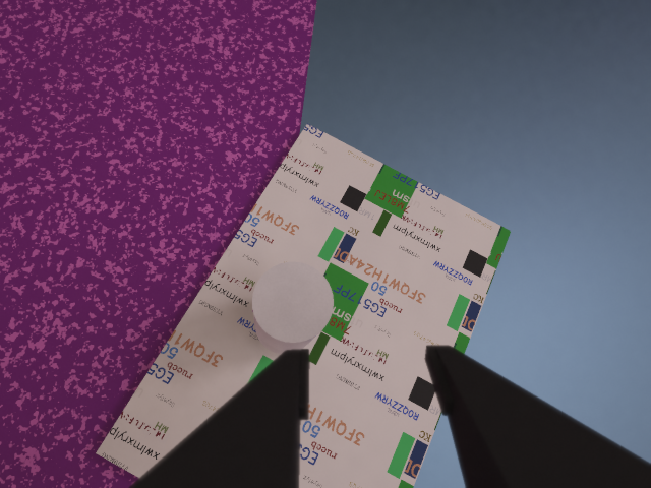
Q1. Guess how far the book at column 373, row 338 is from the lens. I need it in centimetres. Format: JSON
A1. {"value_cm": 25.6}

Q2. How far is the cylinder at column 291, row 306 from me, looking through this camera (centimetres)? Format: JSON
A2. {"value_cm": 18.3}

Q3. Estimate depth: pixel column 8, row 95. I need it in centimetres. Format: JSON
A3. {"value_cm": 28.5}

